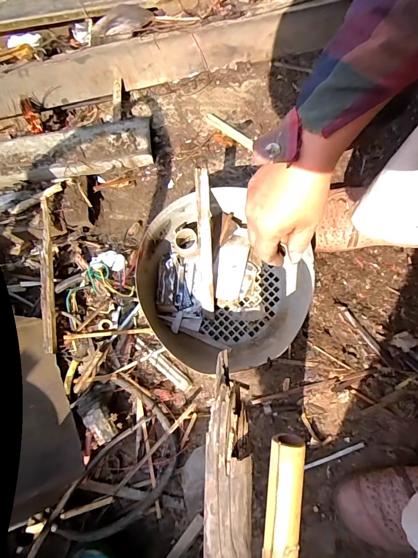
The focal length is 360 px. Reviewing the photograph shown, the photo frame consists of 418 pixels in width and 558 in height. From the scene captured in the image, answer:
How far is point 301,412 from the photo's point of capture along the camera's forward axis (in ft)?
1.56

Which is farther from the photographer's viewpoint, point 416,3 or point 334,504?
point 334,504

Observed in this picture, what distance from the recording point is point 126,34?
606 millimetres

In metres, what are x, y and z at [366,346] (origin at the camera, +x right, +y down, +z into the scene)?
(0.215, 0.092, 0.487)

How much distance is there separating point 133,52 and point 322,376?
22.54 inches

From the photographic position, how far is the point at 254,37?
0.57 meters

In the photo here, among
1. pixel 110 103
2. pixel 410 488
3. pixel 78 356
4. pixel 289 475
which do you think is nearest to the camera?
pixel 289 475

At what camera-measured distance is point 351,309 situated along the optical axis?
0.50m

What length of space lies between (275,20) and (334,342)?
501 millimetres

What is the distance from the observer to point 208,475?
0.842 ft

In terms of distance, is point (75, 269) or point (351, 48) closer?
point (351, 48)

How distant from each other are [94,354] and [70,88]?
0.44 meters

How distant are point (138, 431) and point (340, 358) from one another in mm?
301

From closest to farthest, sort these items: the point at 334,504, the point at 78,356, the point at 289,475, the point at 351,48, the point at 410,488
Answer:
1. the point at 289,475
2. the point at 351,48
3. the point at 410,488
4. the point at 334,504
5. the point at 78,356

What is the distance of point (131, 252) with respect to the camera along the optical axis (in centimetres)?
56.1

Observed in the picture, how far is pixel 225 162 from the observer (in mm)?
570

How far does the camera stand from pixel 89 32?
0.61 m

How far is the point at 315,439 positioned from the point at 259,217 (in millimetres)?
312

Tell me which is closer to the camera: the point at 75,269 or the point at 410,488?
the point at 410,488

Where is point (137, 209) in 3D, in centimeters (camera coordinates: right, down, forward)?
(-11.7, -11.2, 58.1)

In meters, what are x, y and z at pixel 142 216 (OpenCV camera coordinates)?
(-0.108, -0.102, 0.578)

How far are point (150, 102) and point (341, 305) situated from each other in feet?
1.50

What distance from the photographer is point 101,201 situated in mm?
602
